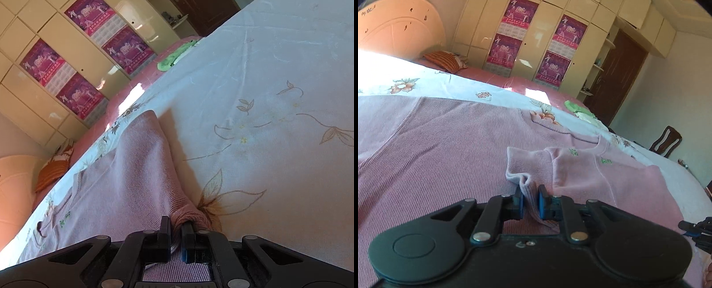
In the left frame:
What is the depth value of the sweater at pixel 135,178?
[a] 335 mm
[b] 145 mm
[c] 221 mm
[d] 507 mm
[c] 221 mm
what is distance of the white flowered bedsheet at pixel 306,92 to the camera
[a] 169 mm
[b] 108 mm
[a] 169 mm
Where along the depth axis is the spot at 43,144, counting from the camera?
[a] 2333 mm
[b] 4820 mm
[a] 2333 mm
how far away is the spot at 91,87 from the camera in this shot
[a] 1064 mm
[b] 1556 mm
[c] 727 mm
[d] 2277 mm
[d] 2277 mm
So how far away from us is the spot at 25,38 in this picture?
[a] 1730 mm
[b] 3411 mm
[a] 1730 mm
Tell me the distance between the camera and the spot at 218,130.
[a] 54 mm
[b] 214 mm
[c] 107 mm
[b] 214 mm
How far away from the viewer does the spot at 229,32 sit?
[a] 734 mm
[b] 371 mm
[b] 371 mm
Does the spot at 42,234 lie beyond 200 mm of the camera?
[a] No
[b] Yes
[b] Yes
